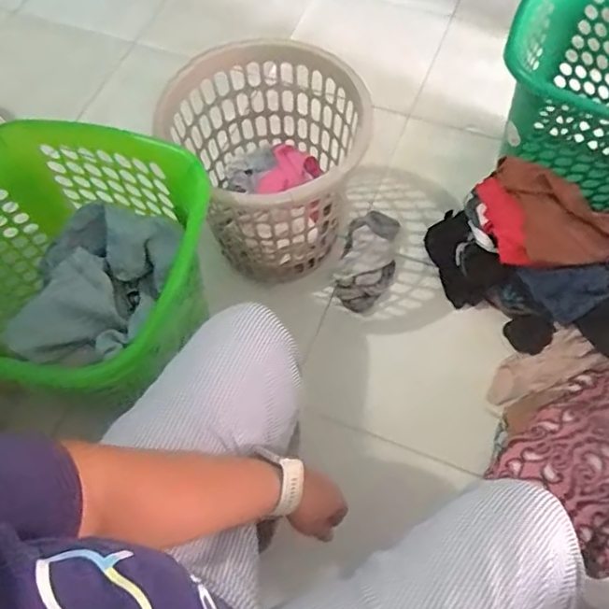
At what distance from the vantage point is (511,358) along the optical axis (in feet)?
3.74

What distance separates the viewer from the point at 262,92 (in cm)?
114.5

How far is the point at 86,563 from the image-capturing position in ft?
0.96

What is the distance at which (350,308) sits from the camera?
120.5 centimetres

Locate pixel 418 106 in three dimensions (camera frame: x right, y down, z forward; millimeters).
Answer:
(289, -500, 1461)

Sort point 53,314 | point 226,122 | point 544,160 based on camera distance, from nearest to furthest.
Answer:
point 53,314 < point 544,160 < point 226,122

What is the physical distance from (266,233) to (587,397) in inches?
25.40

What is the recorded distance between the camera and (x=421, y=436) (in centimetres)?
109.5

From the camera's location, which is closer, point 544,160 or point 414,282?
point 544,160

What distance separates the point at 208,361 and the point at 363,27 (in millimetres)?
1244

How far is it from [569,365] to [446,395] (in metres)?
0.24

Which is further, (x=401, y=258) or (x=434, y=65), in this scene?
(x=434, y=65)

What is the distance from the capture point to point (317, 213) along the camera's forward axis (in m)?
1.02

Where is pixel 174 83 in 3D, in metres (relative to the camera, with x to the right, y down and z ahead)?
(-0.232, -0.393, 1.028)

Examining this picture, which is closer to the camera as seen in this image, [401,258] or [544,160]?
[544,160]

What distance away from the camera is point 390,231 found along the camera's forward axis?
1278 millimetres

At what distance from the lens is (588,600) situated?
793mm

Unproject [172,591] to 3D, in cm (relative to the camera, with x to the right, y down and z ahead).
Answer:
(-7.2, 15.5, 31.2)

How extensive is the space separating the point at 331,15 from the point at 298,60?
611mm

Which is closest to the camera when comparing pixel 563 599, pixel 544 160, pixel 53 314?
pixel 563 599

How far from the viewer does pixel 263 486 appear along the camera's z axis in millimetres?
568

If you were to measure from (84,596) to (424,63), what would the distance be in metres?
1.51

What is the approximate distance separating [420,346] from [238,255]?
0.42 m
